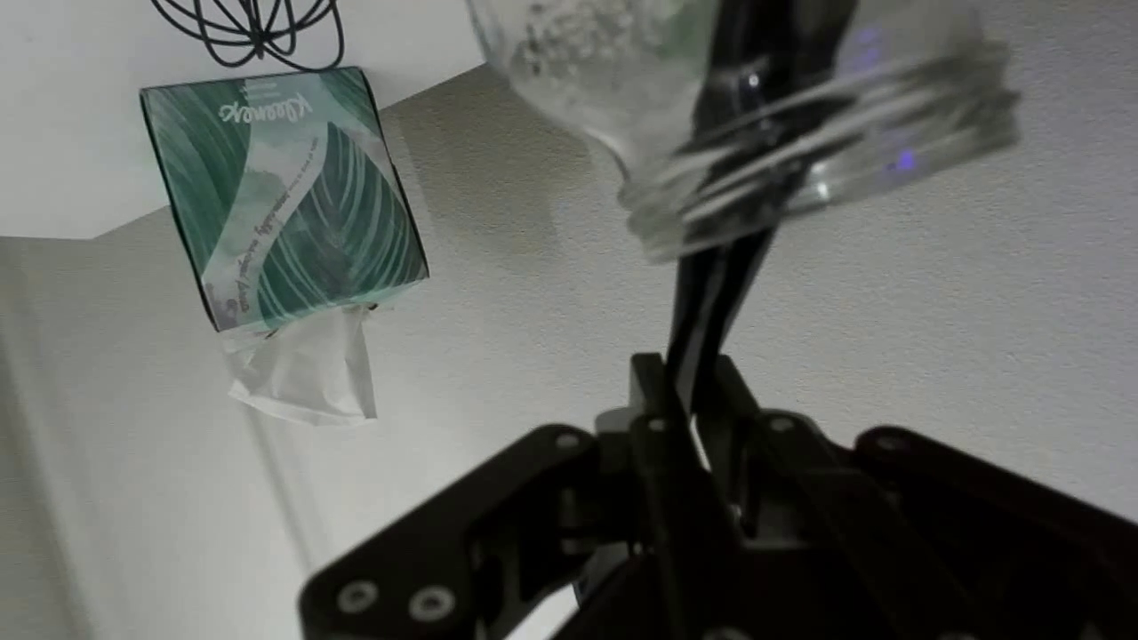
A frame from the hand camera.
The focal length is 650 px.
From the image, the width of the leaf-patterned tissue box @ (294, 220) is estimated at 112 mm.
